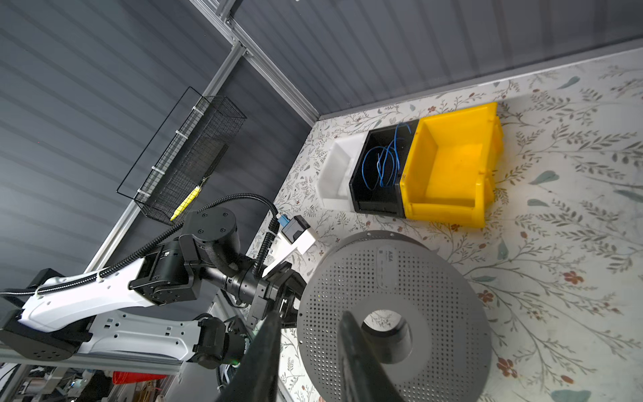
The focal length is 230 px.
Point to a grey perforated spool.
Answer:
(393, 313)

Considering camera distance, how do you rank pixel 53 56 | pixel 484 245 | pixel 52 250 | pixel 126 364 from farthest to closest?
pixel 126 364, pixel 52 250, pixel 53 56, pixel 484 245

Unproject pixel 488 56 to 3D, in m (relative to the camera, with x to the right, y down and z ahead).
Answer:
(0.371, -0.271, 0.466)

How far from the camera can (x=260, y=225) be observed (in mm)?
915

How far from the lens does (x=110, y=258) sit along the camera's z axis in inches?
25.80

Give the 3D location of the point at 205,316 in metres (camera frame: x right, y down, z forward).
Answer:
(-0.268, 0.289, 0.577)

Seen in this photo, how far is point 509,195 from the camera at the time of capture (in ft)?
1.138

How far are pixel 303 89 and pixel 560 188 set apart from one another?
0.779 meters

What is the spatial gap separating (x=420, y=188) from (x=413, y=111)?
9.84 inches

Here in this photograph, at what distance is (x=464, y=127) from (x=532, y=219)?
17.3 centimetres

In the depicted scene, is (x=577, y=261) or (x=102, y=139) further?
(x=102, y=139)

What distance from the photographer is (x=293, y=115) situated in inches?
37.15

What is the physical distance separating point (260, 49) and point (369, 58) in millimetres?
408

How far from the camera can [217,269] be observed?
1.092 feet

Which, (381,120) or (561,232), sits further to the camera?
(381,120)

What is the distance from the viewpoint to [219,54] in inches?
29.79

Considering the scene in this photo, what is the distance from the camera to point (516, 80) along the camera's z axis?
424 mm

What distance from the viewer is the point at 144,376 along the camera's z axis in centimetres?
77.5
